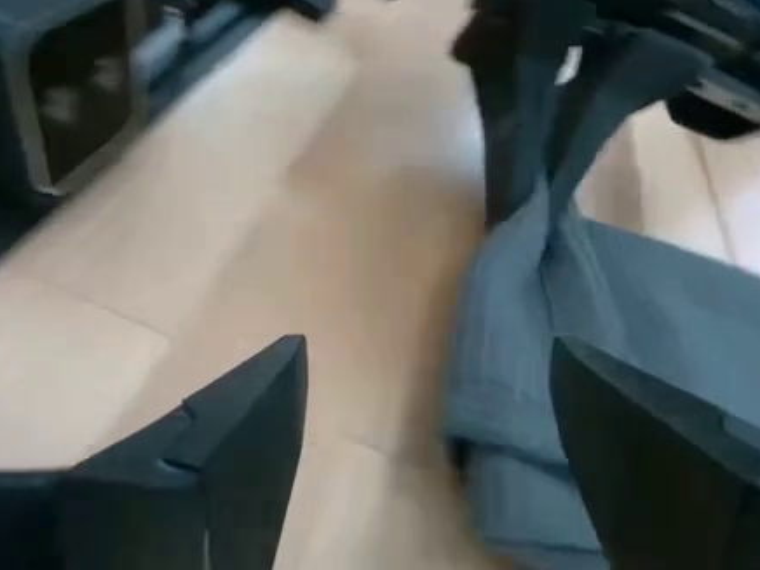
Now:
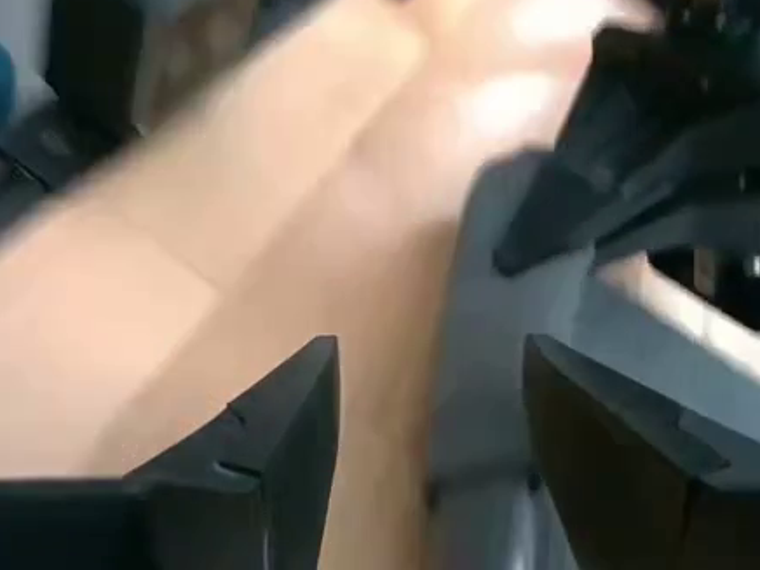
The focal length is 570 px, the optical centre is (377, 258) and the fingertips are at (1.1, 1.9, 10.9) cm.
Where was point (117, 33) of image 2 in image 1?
out of view
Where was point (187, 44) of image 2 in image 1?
[69, 85]
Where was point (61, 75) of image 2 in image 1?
out of view
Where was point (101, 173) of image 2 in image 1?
[25, 246]
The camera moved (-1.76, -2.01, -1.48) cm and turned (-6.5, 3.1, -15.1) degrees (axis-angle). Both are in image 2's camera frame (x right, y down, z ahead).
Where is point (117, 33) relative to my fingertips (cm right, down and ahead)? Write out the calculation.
Same point in image 1: out of view, so can't triangulate
Depth ≈ 12.3 cm
Right of the camera = (x - centre x) * depth / focal length = (117 - 377) * 12.3 / 570 = -5.6 cm
Down from the camera = (y - centre y) * depth / focal length = (33 - 258) * 12.3 / 570 = -4.9 cm
From the fingertips = (right, down, depth) - fingertips = (-5.6, -4.9, 12.3) - (1.1, 1.9, 10.9) = (-6.7, -6.8, 1.4) cm
Would the fingertips close on that exact spot? no
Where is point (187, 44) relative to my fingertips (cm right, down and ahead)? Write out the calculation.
Same point in image 1: (69, 85)
Lens distortion: small
Without the rotation = (69, 85) rotated by (6.5, -3.1, 15.1) degrees = (81, -81)
Parallax in y = -81 - 44 = -125 px
Pixels from centre = -81 - 258 = -339 px
Depth = (focal length * move down - pixels from centre * move ahead) / parallax = (570 * (-2.01) - (-339) * (-1.48)) / (-125) = (-1145.7 - 501.72) / (-125) = -1647.42 / (-125) = 13.2 cm
Right of the camera = (x - centre x) * depth / focal length = (187 - 377) * 13.2 / 570 = -4.4 cm
Down from the camera = (y - centre y) * depth / focal length = (44 - 258) * 13.2 / 570 = -5.0 cm
From the fingertips = (right, down, depth) - fingertips = (-4.4, -5.0, 13.2) - (1.1, 1.9, 10.9) = (-5.5, -6.9, 2.3) cm
Would the fingertips close on that exact spot? no
